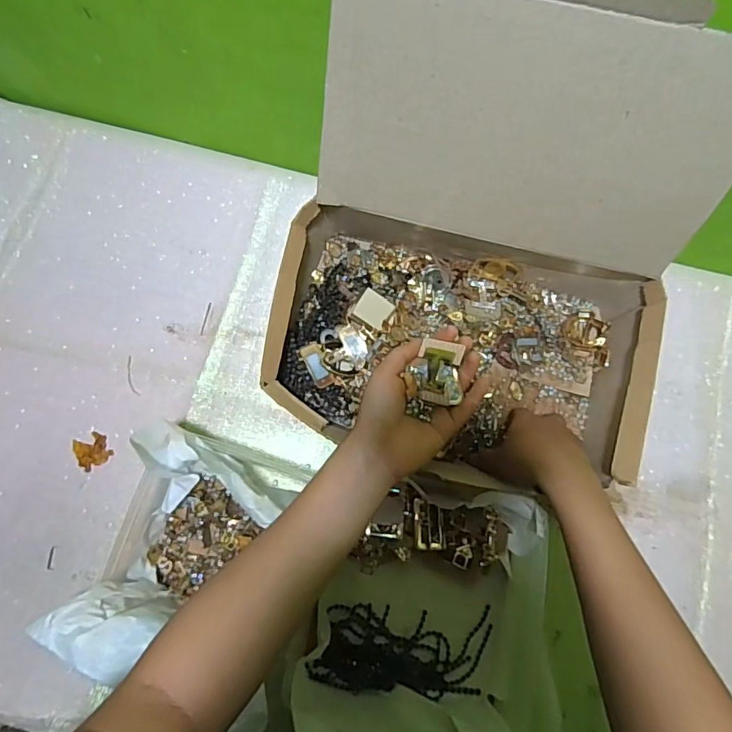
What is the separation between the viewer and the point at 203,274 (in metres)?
0.555

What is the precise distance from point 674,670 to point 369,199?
38.9cm

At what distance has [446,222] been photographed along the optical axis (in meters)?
0.452

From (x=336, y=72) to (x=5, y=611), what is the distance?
56.7cm

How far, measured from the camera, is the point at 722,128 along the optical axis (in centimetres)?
33.4

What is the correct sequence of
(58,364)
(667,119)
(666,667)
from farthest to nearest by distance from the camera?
(58,364), (667,119), (666,667)

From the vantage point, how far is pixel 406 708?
1.447 feet

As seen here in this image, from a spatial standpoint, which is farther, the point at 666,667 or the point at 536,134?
the point at 536,134

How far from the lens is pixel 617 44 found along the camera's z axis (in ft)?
1.038

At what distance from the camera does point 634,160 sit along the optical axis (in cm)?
36.9

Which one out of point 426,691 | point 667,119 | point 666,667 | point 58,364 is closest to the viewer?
point 666,667

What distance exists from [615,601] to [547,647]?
0.205 m

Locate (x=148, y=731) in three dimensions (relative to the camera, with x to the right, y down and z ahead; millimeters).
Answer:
(-114, 189, 279)

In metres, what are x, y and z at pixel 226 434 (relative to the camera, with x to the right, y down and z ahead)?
(-0.144, 0.067, 0.524)

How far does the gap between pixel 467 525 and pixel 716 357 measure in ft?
1.079

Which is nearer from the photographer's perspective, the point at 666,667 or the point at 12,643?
the point at 666,667

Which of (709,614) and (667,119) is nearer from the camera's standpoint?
(667,119)

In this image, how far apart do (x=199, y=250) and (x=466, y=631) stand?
0.474 metres

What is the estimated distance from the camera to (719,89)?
1.046 feet

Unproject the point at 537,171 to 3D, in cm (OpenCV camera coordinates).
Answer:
(13.7, -15.8, 39.4)

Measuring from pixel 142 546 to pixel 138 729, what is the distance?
0.210 meters

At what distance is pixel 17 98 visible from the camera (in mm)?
580

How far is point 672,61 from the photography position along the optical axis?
1.039 ft
